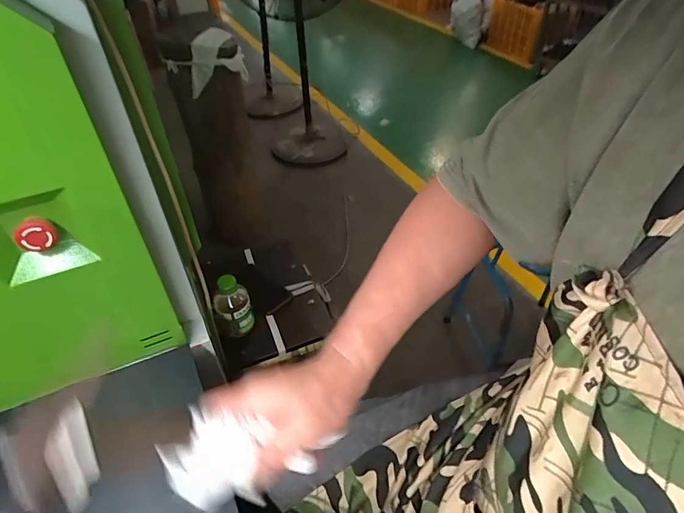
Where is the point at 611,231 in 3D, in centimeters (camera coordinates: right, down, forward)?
(16.0, -1.5, 25.9)

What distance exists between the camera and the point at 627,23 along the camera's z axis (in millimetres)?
251

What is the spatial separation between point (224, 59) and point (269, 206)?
725 mm

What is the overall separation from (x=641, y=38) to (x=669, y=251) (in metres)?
0.12

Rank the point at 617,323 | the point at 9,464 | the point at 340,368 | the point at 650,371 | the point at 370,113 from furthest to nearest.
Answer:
the point at 370,113, the point at 340,368, the point at 9,464, the point at 617,323, the point at 650,371

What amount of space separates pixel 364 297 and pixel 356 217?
1775mm

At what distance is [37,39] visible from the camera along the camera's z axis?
0.35 meters

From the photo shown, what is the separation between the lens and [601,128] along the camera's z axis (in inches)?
10.34

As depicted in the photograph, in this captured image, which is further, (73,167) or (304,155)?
(304,155)

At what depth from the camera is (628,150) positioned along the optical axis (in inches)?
9.70

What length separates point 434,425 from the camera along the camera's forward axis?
0.51m

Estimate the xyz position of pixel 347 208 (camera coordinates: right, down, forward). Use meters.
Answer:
(0.025, -0.235, 2.143)

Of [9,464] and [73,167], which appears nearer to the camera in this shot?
[9,464]

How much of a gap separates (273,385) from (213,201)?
1.46 meters

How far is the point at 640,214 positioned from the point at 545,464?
16.0cm

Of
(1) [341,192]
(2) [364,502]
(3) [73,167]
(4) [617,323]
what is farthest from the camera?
(1) [341,192]

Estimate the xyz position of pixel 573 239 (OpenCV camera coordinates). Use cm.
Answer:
(15.8, -1.1, 29.8)

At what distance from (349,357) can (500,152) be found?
218 mm

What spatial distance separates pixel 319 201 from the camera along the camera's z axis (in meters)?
2.05

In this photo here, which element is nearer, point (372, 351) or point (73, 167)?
point (372, 351)

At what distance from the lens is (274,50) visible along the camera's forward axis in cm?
239.3

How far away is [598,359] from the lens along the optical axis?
9.83 inches

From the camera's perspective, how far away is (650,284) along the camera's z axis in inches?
8.62
